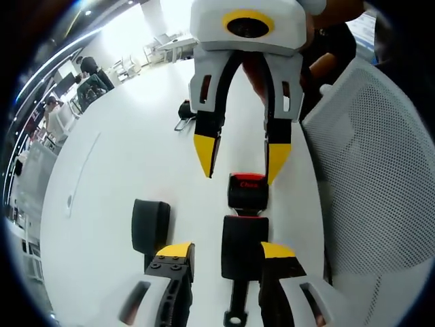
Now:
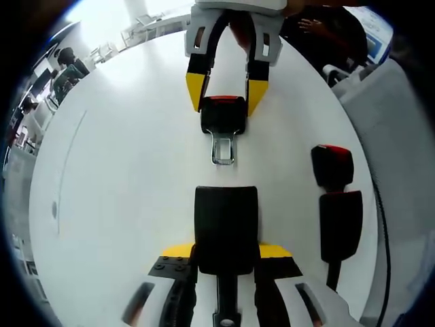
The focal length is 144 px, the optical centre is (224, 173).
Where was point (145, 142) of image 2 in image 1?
[131, 161]
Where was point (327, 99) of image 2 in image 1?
hidden
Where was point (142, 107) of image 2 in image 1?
[134, 135]
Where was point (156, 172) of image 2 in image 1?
[132, 181]
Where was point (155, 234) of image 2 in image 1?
[123, 217]
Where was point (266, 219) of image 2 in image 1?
[182, 221]
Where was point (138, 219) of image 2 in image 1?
[118, 207]
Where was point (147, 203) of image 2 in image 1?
[124, 199]
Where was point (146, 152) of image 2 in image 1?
[130, 168]
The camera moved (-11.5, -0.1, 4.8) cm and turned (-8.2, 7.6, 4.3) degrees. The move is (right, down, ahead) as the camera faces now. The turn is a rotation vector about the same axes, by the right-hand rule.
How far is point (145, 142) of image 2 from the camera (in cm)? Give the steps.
In image 1: (131, 161)
Lens distortion: too large to triangulate
Depth by eye: about 15.8 cm
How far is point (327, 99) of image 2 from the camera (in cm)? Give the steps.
In image 1: hidden, so can't triangulate
Depth by eye: about 18.6 cm
